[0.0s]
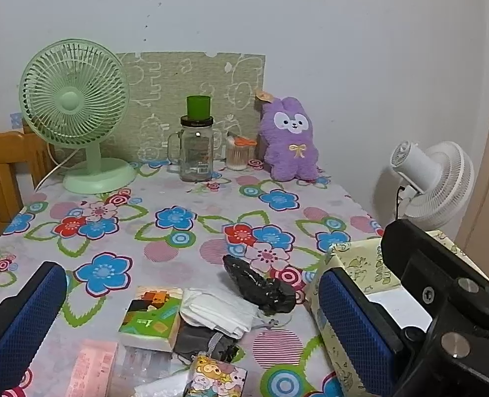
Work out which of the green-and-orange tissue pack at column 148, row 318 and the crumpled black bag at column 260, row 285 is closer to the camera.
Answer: green-and-orange tissue pack
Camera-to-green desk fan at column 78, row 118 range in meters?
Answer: 0.477
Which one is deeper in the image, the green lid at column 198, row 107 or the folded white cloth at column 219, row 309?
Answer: green lid
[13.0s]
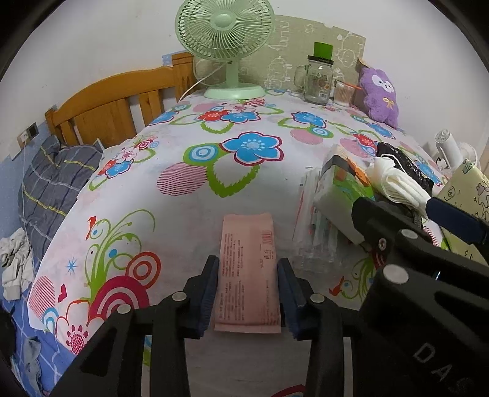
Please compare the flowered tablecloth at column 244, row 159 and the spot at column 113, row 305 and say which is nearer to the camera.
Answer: spot at column 113, row 305
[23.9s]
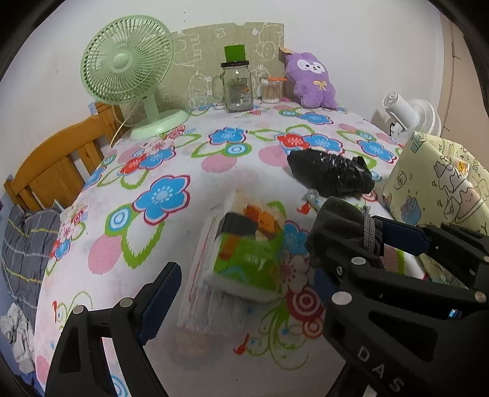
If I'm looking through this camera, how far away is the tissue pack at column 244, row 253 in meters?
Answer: 0.115
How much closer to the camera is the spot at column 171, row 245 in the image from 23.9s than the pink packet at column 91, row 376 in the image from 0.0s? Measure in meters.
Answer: 0.063
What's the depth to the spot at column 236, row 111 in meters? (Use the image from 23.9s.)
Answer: 0.435
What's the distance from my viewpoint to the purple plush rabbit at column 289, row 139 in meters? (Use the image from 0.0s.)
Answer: 0.707
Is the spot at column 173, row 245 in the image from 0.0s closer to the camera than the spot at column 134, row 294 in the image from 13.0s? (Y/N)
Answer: N
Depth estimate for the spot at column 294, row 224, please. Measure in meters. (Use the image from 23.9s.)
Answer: 0.180
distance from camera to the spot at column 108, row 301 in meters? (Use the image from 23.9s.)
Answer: 0.131
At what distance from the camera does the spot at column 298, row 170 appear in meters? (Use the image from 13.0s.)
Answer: 0.207
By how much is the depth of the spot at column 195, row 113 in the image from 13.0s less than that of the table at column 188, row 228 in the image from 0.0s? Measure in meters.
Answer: 0.181
